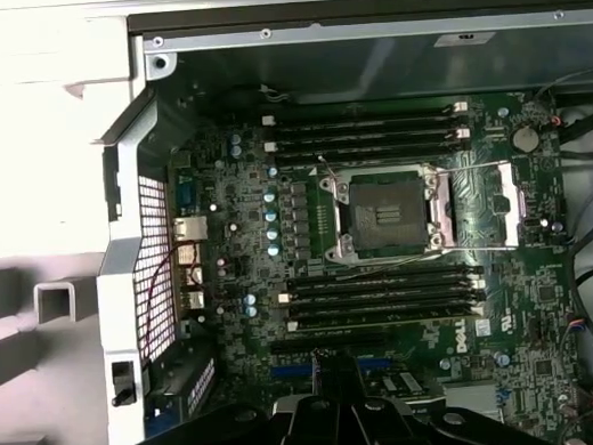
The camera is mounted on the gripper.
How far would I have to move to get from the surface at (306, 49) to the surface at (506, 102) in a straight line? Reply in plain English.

Looks like 21.1 cm.

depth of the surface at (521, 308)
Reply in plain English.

I'd estimate 35.5 cm.

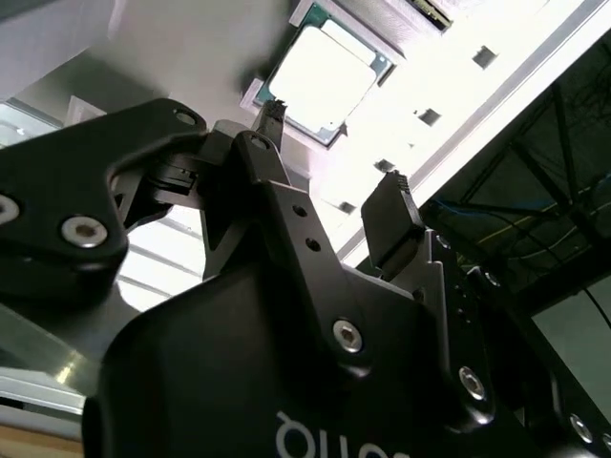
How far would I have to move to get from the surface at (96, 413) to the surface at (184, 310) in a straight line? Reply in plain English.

Looks like 2.0 cm.

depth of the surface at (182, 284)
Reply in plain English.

I'd estimate 31.6 cm.

